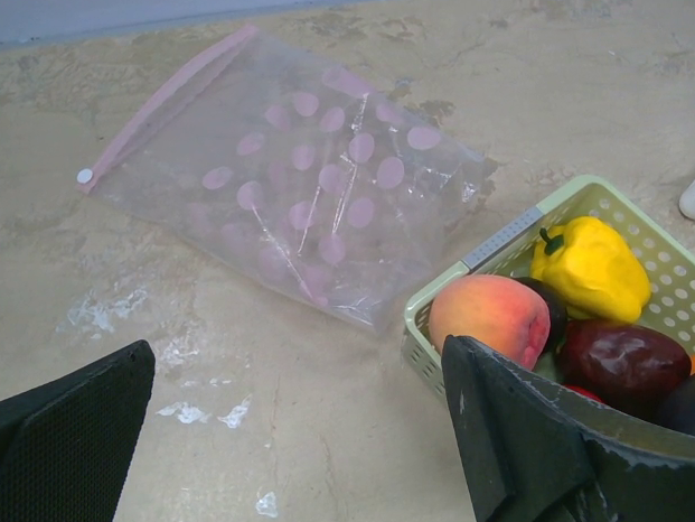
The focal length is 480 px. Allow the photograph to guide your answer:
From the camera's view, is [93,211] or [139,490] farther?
[93,211]

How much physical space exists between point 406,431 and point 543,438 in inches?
12.40

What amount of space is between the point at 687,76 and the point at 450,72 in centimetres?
27.9

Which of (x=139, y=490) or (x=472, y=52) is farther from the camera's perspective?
(x=472, y=52)

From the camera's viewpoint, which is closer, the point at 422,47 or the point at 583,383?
the point at 583,383

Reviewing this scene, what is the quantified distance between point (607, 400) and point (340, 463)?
200 mm

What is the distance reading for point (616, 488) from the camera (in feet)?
0.205

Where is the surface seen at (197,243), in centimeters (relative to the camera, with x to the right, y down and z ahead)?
(-13.8, -1.6, 43.8)

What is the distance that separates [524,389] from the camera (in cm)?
9.8

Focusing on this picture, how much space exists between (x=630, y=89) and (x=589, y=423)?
0.594 m

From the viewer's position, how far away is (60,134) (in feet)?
1.581

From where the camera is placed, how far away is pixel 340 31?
570 mm

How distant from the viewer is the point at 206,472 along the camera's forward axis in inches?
14.04

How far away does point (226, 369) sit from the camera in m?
0.391

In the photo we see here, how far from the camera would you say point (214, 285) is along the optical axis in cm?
42.2

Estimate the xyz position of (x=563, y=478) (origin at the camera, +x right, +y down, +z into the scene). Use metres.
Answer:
(0.033, 0.034, 0.075)

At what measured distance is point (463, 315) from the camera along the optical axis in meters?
0.302

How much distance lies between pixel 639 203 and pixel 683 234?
0.049 meters

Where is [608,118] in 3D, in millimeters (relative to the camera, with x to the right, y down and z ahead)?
(285, -156, 534)

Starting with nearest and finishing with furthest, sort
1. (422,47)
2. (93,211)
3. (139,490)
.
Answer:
(139,490) < (93,211) < (422,47)

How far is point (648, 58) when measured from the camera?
580mm

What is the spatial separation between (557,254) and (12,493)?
1.265ft

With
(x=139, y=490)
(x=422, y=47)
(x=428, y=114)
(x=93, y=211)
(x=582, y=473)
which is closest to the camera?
(x=582, y=473)
